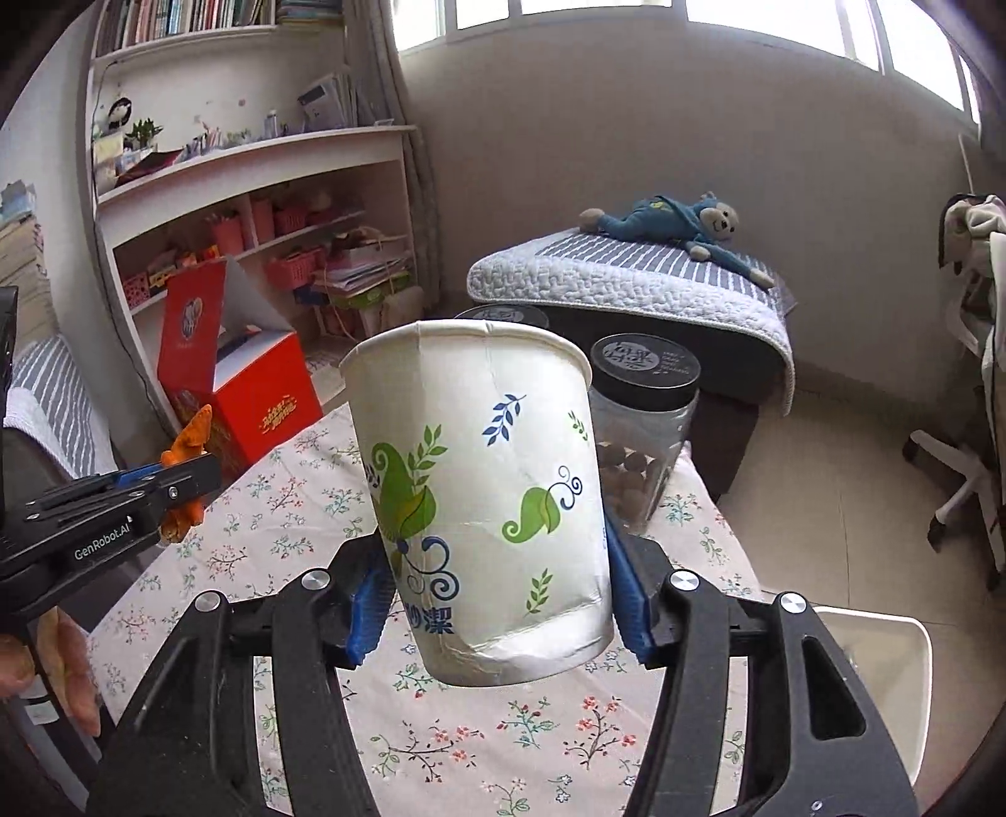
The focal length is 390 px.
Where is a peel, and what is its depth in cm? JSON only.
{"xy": [195, 435], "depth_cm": 15.0}
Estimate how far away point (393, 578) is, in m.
0.092
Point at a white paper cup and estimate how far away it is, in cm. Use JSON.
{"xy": [485, 503], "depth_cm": 8.0}
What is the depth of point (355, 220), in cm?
127.8
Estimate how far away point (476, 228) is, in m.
1.257
